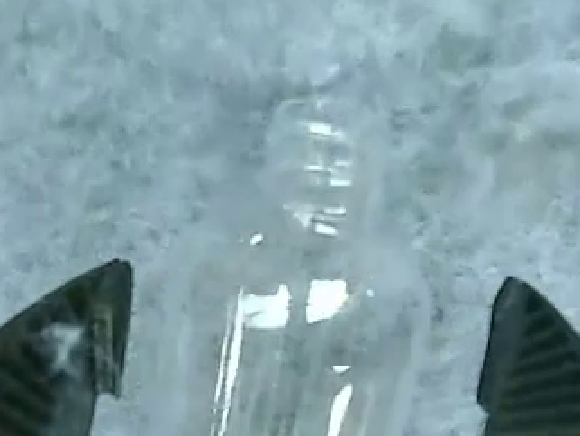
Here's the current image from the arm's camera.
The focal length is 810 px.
From the lens, pixel (x=393, y=307) is about 15.7 cm away.
The photo places pixel (x=74, y=373) at a depth of 10.3 cm.
As the crow flies, pixel (x=74, y=373) to pixel (x=544, y=240) is 8.9 cm.
The Euclidean distance from pixel (x=256, y=119) to pixel (x=380, y=283) measures 4.0 cm.
In the comparison between pixel (x=370, y=411) and pixel (x=256, y=119), the closer to the camera is pixel (x=256, y=119).
The distance between the lens and pixel (x=368, y=348) is 15.9 cm.
